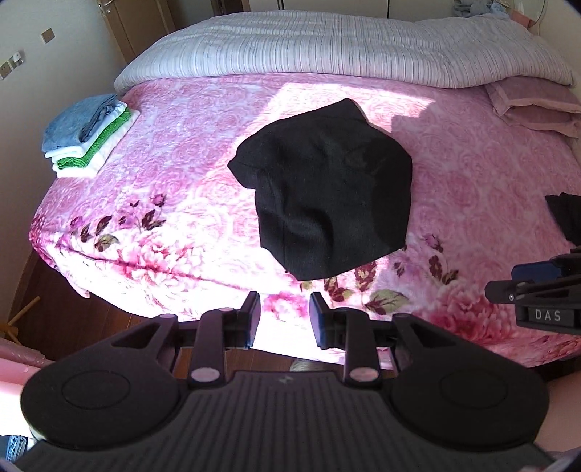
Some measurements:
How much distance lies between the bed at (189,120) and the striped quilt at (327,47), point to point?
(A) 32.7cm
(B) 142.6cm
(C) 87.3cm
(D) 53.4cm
(D) 53.4cm
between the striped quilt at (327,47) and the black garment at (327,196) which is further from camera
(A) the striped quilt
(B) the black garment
(A) the striped quilt
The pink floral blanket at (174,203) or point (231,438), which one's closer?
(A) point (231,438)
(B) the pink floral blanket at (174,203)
(A) point (231,438)
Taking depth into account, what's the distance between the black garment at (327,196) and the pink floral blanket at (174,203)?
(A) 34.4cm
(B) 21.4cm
(A) 34.4cm
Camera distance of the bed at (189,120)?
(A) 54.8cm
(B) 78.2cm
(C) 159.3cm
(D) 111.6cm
(B) 78.2cm
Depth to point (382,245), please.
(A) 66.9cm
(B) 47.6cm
(B) 47.6cm
